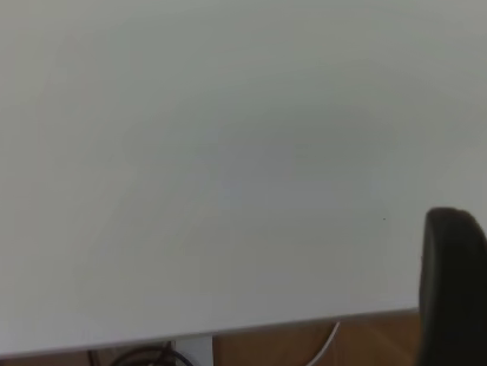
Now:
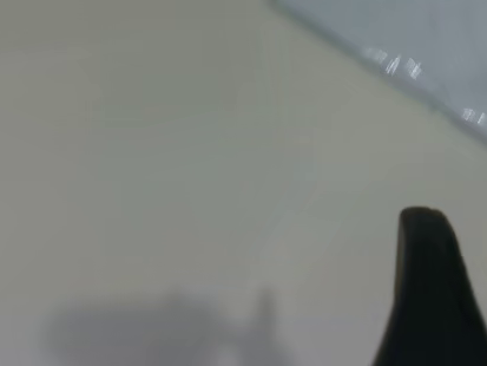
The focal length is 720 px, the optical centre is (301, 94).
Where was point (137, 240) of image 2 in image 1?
[267, 60]
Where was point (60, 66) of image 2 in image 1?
out of view
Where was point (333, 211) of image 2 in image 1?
[441, 51]
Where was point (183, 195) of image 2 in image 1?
[308, 30]
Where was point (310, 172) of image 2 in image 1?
[422, 20]
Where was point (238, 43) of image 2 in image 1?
out of view
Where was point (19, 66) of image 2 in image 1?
out of view
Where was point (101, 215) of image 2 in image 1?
[239, 40]
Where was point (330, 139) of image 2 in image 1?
out of view
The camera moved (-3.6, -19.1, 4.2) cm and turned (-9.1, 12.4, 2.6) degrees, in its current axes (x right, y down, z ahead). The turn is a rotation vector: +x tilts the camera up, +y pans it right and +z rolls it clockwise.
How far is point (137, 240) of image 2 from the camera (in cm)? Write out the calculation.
In image 1: (267, 60)
Lens distortion: small
Without the rotation = (267, 60) rotated by (9.1, -12.4, -2.6) degrees = (100, -55)
Shift in y = -55 − 240 = -295 px
Pixels from centre = -55 − 94 = -149 px
Depth = (focal length × move down − pixels from centre × move ahead) / shift = (720 × (-19.1) − (-149) × 4.2) / (-295) = (-13752 − (-625.8)) / (-295) = -13126.2 / (-295) = 44.5 cm
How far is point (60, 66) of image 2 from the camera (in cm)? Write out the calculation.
In image 1: out of view, so can't triangulate
Depth by eye ≈ 47.6 cm
